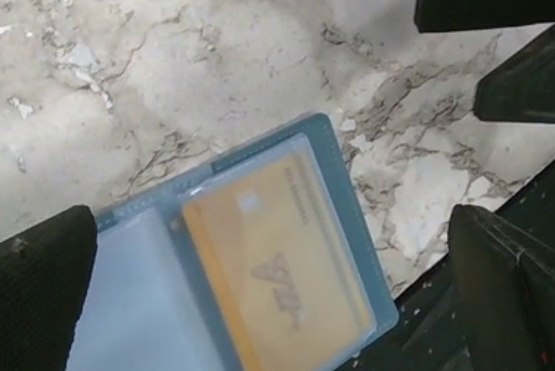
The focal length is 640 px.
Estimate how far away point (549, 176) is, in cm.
36.9
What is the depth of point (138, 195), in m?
0.234
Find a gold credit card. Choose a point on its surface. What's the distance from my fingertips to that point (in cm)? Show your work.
Where the fingertips would meet: at (271, 219), depth: about 14.9 cm
Gold credit card: at (263, 228), depth: about 25.3 cm
Forward = object depth - fingertip depth = 25.3 - 14.9 = 10.4 cm
Right of the fingertips: about -0.8 cm
Down from the fingertips: about 1.6 cm
Total distance = sqrt(forward^2 + right^2 + down^2) = sqrt(10.4^2 + (-0.8)^2 + 1.6^2) = 10.6 cm
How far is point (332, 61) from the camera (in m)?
0.288
